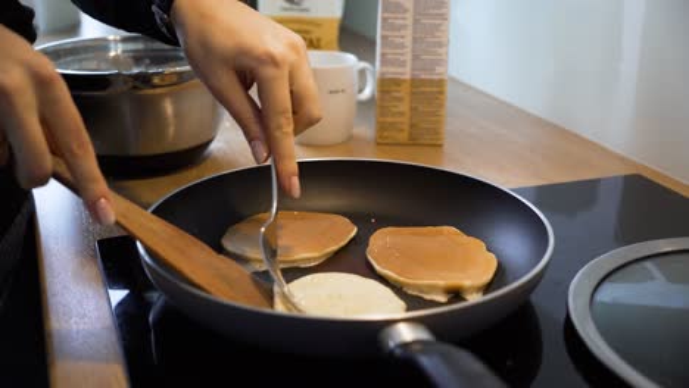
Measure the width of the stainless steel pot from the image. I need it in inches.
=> 7.1
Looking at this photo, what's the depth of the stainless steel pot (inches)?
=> 44.0
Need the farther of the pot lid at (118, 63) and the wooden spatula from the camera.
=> pot lid
